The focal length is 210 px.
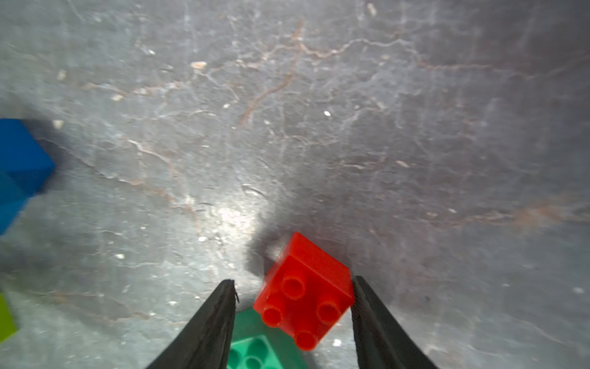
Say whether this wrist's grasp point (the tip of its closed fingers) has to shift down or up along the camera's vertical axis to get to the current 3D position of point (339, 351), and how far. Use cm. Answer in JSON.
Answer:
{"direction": "down", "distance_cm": 3.5}

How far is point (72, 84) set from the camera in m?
0.106

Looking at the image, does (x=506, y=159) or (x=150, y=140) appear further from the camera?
(x=150, y=140)

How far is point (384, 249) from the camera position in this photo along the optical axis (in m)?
0.095

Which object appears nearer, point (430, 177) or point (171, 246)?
point (430, 177)

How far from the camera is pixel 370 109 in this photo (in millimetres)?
84

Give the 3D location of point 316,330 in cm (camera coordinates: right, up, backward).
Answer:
(1.0, -5.7, -8.3)

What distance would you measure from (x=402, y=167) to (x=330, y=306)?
61 mm

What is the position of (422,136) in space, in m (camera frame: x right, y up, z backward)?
(0.053, 0.016, -0.083)

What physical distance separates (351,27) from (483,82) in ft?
0.171

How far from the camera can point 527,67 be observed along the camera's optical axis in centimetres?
7.3

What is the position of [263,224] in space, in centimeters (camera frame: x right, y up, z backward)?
(-1.4, -2.1, -10.3)

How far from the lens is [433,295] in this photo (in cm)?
9.5

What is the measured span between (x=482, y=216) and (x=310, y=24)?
0.330 ft

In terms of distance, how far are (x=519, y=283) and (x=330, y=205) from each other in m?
0.085

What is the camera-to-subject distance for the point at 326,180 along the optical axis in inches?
3.67

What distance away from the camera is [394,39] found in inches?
3.07

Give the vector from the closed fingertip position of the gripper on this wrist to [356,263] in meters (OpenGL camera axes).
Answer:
(0.031, 0.014, -0.003)

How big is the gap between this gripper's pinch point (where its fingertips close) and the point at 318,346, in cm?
4.0

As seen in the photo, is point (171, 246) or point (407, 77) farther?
point (171, 246)

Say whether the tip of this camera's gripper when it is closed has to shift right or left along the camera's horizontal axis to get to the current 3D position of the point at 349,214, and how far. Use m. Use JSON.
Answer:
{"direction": "right", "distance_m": 0.026}

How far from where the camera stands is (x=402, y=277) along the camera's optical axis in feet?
0.315

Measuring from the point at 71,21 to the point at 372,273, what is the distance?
18.4 cm

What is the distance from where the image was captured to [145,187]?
4.37 inches

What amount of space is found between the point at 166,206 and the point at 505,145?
0.505 ft
